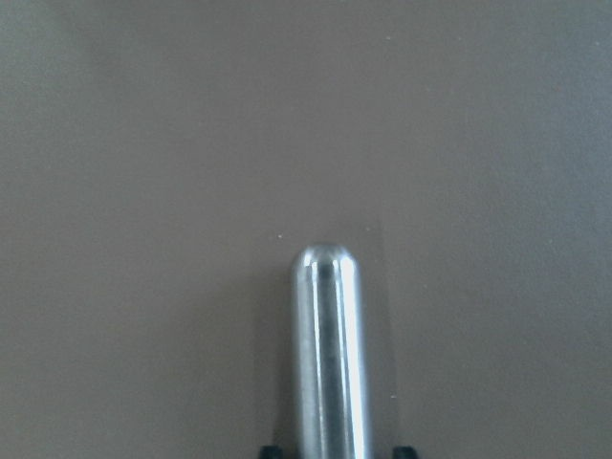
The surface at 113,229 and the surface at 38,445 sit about 7.8 centimeters from each other.
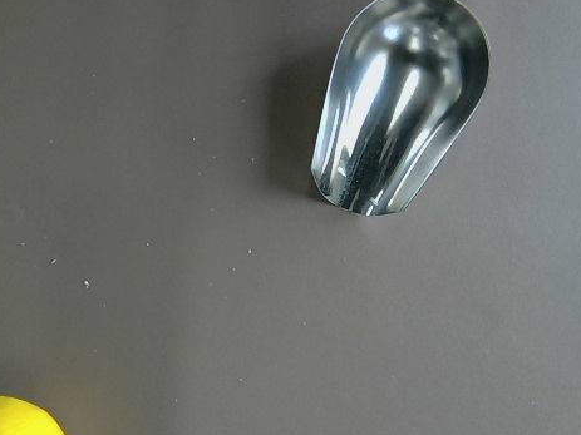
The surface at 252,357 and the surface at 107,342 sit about 10.0 centimeters from each other.
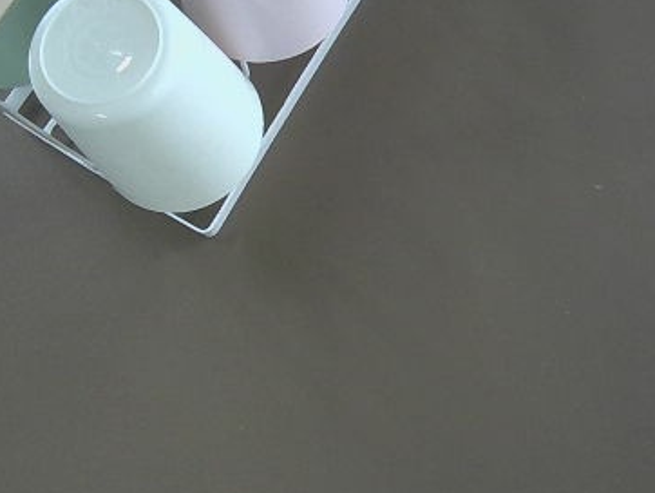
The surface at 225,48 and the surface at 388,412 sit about 19.5 centimeters from each other.
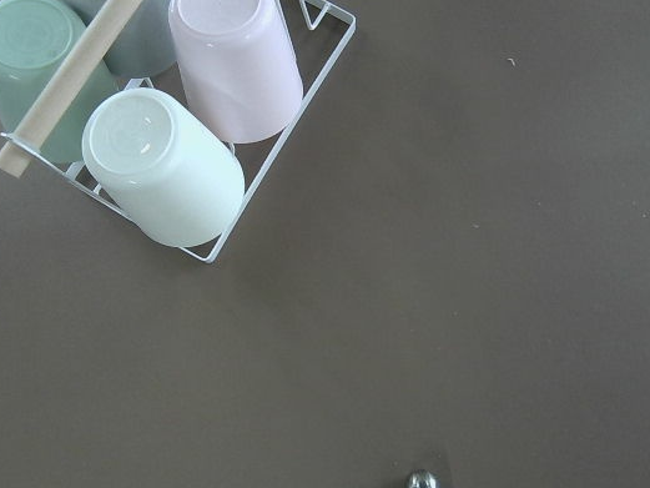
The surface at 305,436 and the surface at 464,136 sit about 25.6 centimeters from each other.
